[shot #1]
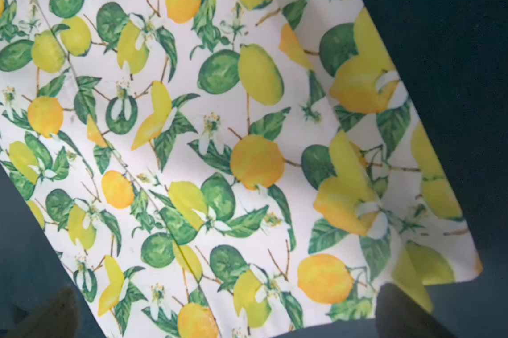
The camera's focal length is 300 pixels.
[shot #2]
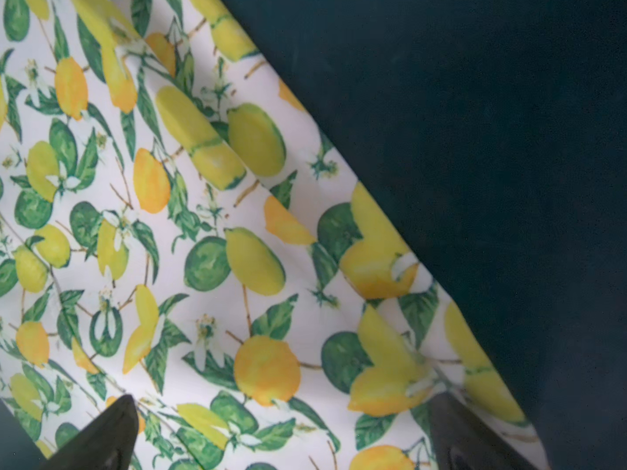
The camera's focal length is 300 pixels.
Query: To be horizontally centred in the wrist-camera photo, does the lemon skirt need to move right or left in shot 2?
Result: Right.
